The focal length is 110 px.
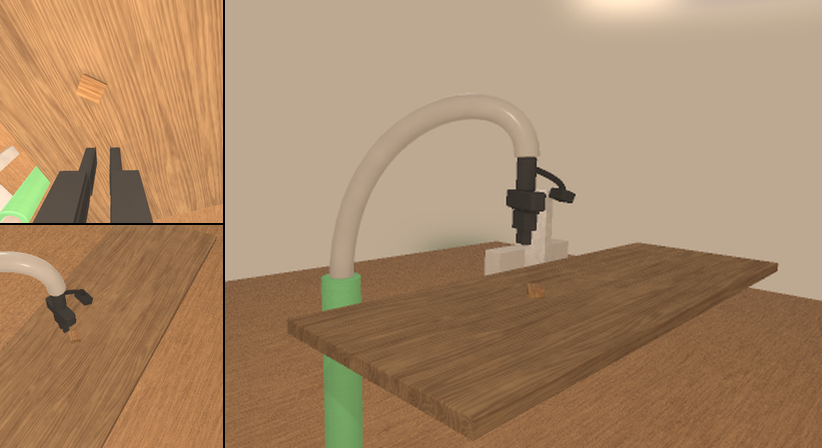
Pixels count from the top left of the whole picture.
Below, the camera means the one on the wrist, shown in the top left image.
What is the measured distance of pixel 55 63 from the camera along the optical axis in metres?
0.204

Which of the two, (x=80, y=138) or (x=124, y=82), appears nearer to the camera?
(x=124, y=82)

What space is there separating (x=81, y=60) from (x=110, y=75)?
6.0cm

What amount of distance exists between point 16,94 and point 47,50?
0.109 meters

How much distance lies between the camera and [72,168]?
0.292 meters

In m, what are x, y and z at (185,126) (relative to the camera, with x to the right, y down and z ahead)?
(0.165, 0.034, 0.251)

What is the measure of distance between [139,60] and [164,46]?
4.8cm

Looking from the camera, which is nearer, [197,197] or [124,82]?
[124,82]

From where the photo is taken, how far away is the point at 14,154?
1.382 m

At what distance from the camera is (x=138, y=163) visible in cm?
28.8

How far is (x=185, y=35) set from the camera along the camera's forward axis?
19.1 centimetres

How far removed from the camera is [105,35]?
0.623 feet

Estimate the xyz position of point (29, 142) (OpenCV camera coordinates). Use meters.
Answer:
(-0.193, 0.073, 0.264)

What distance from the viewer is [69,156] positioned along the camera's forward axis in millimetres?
279

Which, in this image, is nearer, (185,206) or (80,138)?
(80,138)

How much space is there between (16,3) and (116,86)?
201mm

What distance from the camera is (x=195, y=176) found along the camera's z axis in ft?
0.998

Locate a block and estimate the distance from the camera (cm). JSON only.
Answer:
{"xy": [90, 88], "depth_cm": 19.8}
